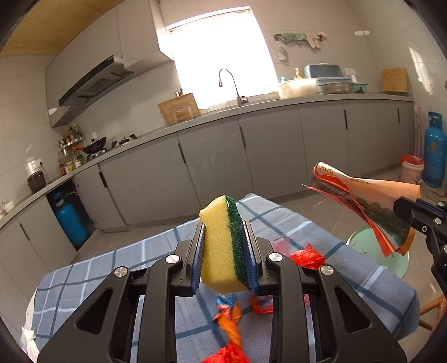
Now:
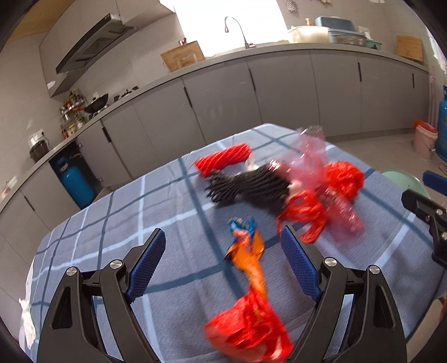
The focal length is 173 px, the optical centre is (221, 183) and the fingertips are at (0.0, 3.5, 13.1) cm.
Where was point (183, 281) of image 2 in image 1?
[183, 334]
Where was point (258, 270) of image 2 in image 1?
[235, 330]
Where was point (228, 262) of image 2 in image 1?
[215, 323]
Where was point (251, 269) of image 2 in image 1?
[230, 330]
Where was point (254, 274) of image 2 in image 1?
[233, 333]
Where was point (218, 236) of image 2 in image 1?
[208, 304]
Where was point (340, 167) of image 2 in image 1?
[304, 256]
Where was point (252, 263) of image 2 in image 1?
[231, 326]
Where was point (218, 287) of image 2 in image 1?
[208, 339]
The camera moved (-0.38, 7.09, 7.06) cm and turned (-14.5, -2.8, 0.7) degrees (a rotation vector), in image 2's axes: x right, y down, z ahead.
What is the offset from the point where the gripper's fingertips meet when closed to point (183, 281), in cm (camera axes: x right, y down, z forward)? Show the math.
Same point in image 1: (183, 334)
Lens distortion: too large to triangulate
Depth ≈ 17.1 cm
Right of the camera ≈ -4.3 cm
Down from the camera ≈ 11.1 cm
From the fingertips = (right, down, depth) - fingertips = (-4.3, 11.1, 17.1) - (0.0, 3.5, 13.1) = (-4.3, 7.6, 4.0) cm
Is that point where the fingertips would close? no
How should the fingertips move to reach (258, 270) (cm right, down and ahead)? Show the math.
Same point in image 1: (235, 330)
Lens distortion: noticeable, but triangulation still works here
Without the rotation = (235, 330) rotated by (14.5, 2.8, -0.7) degrees = (242, 267)
Disparity in x = 242 - 258 = -16 px
Pixels from centre = 242 - 221 = 21 px
Depth = (focal length × move right - pixels from centre × move ahead) / disparity = (173 × (-0.38) - 21 × 7.06) / (-16) = (-65.74 - 148.26) / (-16) = -214 / (-16) = 13.4 cm
Right of the camera ≈ 3.2 cm
Down from the camera ≈ 7.5 cm
From the fingertips = (right, down, depth) - fingertips = (3.2, 7.5, 13.4) - (0.0, 3.5, 13.1) = (3.2, 4.0, 0.3) cm
Is that point where the fingertips would close? no
